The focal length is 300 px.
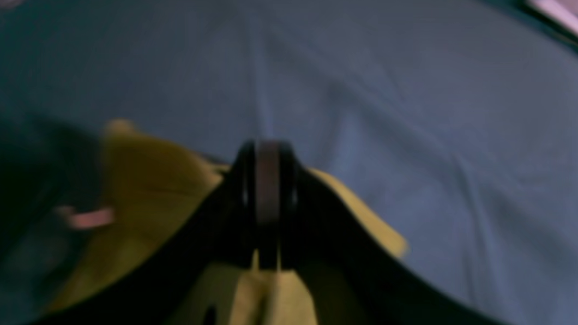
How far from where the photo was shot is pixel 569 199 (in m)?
0.247

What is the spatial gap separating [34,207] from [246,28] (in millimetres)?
254

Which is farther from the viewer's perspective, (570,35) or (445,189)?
(570,35)

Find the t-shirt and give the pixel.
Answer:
(152, 179)

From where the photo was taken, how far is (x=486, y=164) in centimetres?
25.7

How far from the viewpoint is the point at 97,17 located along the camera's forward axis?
0.312 metres

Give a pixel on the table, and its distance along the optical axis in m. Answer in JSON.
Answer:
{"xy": [415, 114], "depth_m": 0.273}

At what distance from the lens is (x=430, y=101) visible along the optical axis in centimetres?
27.7

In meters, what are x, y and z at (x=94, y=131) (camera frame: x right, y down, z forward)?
(-0.179, -0.028, 0.267)

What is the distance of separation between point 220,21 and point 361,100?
0.165 metres

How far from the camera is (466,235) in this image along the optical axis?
23.7cm

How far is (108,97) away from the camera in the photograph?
0.917 feet

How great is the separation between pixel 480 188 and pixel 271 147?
223mm

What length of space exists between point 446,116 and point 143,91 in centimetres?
27.9

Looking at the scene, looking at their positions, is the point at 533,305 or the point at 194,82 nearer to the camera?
the point at 533,305

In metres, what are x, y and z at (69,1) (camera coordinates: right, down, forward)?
(-0.240, -0.176, 0.319)

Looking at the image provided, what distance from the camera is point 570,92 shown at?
0.920ft

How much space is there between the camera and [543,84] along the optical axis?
0.930ft
